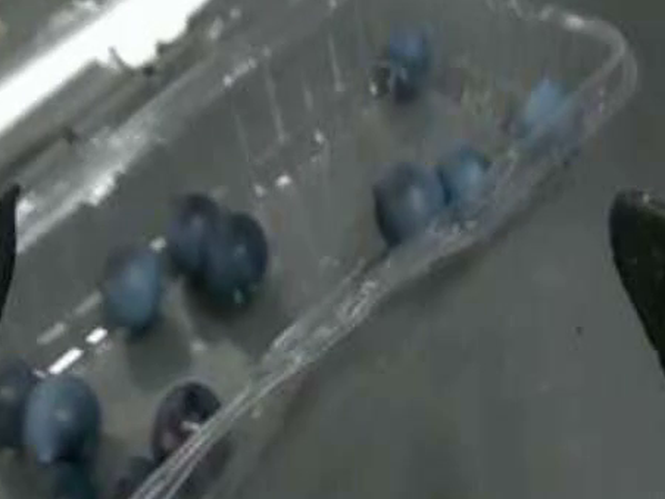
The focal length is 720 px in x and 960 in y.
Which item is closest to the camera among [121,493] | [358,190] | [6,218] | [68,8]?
[6,218]

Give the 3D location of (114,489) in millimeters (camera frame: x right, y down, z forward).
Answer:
(-57, 47, 185)

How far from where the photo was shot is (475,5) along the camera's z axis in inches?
10.72

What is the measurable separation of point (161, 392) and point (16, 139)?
0.087m

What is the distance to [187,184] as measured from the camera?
24.6 centimetres

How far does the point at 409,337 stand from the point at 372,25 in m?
0.116

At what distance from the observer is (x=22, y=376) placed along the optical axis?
192mm

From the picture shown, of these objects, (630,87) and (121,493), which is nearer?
(121,493)

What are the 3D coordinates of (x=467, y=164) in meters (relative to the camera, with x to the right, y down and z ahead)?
(0.039, -0.019, 0.214)

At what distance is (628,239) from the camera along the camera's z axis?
119 millimetres

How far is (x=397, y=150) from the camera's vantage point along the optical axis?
247mm

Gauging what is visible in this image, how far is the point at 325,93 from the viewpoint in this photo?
0.268 metres

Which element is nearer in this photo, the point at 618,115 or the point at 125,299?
the point at 125,299

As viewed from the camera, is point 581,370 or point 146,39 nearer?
point 581,370

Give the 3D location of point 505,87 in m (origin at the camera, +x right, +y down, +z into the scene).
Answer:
(0.061, -0.043, 0.261)

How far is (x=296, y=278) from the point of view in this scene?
0.723ft

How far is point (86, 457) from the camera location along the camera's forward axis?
0.590ft

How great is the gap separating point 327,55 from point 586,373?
0.135 m

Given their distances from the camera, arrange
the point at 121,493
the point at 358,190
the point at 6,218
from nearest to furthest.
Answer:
the point at 6,218 < the point at 121,493 < the point at 358,190

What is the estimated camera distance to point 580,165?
0.777ft

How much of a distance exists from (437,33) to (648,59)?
0.073 meters

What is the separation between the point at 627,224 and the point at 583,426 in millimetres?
78
